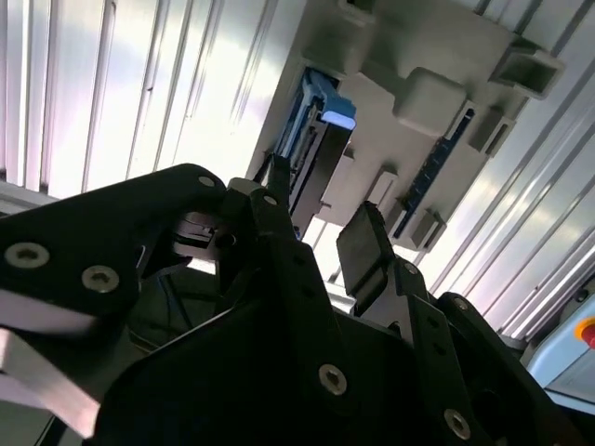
Estimate the distance from the camera to the disk at (311, 139). Reply in plain English.
Answer: From the lens, the disk at (311, 139) is about 191 mm away.
what is distance of pixel (510, 49) to the camera
Reply in plain English.
Answer: The estimated depth of pixel (510, 49) from the camera is 302 mm.
How far is pixel (532, 165) from where the picture was taken? Reply in plain English.
Answer: The distance from the camera to pixel (532, 165) is 366 mm.
If you stretched a string from pixel (114, 134) straight to pixel (532, 165), how long would it be? Reply in plain English.
Answer: Pixel (532, 165) lies at a distance from pixel (114, 134) of about 408 mm.
How much more distant from the viewpoint is pixel (230, 164) than pixel (428, 348)? Reply in plain English.
Answer: The distance from the camera to pixel (230, 164) minus the distance to pixel (428, 348) comes out to 279 mm.
Is pixel (104, 340) nearer the camera than pixel (114, 134) is?
Answer: Yes.
What is the depth value of pixel (543, 219)? Reply in plain English.
Answer: The z-distance from the camera to pixel (543, 219) is 395 mm.
